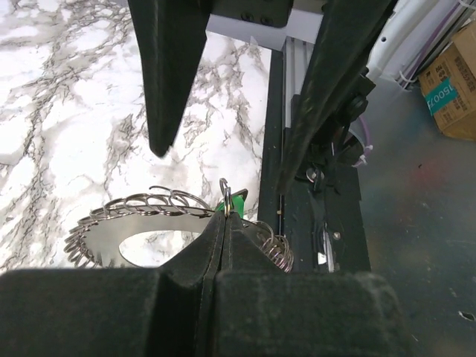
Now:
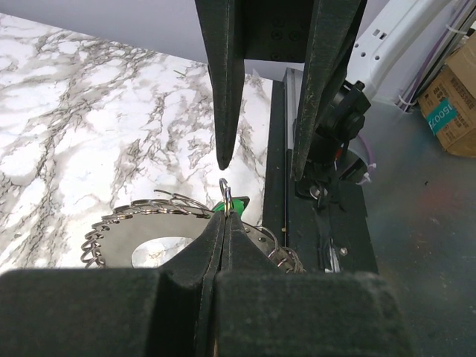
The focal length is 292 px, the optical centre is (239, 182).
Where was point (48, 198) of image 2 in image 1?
[39, 178]
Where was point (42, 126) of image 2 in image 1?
[26, 97]
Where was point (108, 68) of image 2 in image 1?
[94, 30]
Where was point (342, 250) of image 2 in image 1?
[335, 234]
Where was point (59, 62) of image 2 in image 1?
[40, 22]
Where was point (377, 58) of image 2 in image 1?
[384, 39]
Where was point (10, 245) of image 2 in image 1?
[2, 228]
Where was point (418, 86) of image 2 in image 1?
[421, 62]
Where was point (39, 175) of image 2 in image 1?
[27, 153]
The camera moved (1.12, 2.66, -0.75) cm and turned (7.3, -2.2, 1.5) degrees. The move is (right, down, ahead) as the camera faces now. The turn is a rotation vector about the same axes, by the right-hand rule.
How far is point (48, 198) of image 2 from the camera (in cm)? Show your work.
Match in image 1: (39, 178)
Lens distortion: small
Without the rotation = (39, 178) rotated by (-7.3, 2.2, -1.5) degrees = (54, 220)
Shift in y = 220 - 198 = 22 px
Pixels from centre = 220 - 182 = 38 px
Depth = (focal length · move down - pixels from centre · move ahead) / shift = (292 · 2.66 - 38 · (-0.75)) / 22 = (776.72 - (-28.5)) / 22 = 805.22 / 22 = 36.6 cm
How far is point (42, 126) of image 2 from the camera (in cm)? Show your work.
Match in image 1: (26, 97)
Lens distortion: small
Without the rotation = (26, 97) rotated by (-7.3, 2.2, -1.5) degrees = (46, 143)
Shift in y = 143 - 126 = 17 px
Pixels from centre = 143 - 182 = -39 px
Depth = (focal length · move down - pixels from centre · move ahead) / shift = (292 · 2.66 - (-39) · (-0.75)) / 17 = (776.72 - 29.25) / 17 = 747.47 / 17 = 44.0 cm
